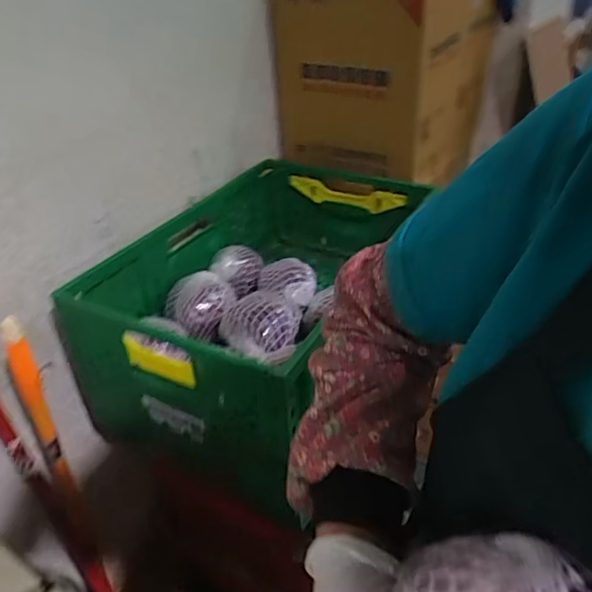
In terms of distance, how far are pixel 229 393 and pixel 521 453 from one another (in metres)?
0.430

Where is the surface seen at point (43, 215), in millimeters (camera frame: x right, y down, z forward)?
(-373, -119, 778)

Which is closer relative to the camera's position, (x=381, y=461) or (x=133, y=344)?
(x=381, y=461)

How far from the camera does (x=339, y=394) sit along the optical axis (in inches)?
14.39

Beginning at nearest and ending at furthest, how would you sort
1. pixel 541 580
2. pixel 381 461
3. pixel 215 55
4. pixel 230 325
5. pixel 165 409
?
pixel 541 580, pixel 381 461, pixel 165 409, pixel 230 325, pixel 215 55

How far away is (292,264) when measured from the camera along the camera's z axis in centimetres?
97.1

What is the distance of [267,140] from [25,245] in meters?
0.810

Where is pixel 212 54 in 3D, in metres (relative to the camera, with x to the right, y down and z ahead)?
(-0.160, -0.466, 1.016)

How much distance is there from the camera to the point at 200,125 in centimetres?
119.7

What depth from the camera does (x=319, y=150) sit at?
3.715 ft

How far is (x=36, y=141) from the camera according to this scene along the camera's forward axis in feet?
2.283

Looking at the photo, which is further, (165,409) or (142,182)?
(142,182)

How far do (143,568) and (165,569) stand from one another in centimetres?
4.8

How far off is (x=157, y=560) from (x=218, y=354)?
761 millimetres

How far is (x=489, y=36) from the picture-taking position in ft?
3.782

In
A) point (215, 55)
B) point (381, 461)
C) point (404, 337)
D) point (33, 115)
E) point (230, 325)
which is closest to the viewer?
point (381, 461)

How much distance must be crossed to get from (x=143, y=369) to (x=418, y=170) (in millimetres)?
706

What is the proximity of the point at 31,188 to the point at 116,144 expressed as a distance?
0.150 m

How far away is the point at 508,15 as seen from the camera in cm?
117.1

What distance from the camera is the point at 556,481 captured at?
26.2 cm

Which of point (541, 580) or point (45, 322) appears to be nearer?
point (541, 580)

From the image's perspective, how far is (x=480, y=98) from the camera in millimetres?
1224

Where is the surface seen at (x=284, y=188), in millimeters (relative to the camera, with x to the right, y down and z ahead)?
(-26, -236, 1158)
